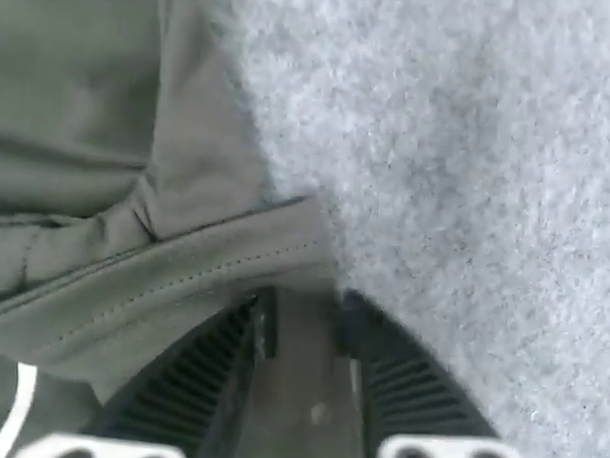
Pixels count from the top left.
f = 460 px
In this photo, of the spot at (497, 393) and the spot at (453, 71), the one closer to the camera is the spot at (453, 71).
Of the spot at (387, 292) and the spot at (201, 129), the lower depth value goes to the spot at (201, 129).
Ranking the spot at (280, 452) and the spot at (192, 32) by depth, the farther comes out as the spot at (280, 452).
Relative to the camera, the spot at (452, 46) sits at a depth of 13.9 centimeters.
